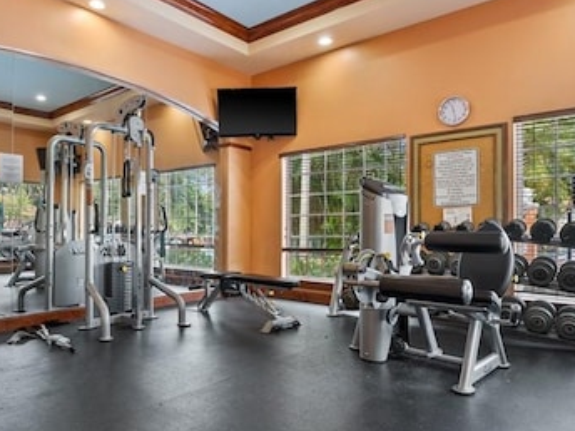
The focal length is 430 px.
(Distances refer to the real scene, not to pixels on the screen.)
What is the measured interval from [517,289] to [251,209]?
3.65 metres

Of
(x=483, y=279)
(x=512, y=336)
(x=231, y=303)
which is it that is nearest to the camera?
(x=483, y=279)

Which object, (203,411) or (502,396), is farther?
(502,396)

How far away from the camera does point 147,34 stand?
16.9 feet

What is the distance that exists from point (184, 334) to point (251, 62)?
4.04 m

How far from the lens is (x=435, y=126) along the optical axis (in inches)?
201

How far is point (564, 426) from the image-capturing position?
2.26m

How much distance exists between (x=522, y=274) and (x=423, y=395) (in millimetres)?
2142

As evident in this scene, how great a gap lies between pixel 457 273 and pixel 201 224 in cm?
376

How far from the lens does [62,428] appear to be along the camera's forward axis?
1.96m

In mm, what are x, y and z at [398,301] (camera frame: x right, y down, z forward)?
(792, 641, 3257)

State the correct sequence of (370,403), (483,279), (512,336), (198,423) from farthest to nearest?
1. (512,336)
2. (483,279)
3. (370,403)
4. (198,423)

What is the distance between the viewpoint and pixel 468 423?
225 cm

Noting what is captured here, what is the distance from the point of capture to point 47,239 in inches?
172

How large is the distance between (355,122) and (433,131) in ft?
3.31

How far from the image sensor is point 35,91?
435 centimetres

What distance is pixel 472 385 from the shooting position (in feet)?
8.95

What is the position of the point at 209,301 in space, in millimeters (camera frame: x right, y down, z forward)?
(-935, 1015, 4945)

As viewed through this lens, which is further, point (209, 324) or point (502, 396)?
point (209, 324)

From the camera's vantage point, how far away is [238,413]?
87.9 inches

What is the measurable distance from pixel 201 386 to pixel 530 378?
216cm

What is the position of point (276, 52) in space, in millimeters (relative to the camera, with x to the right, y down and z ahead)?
(-189, -2179, 5918)

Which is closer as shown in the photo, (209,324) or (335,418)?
(335,418)
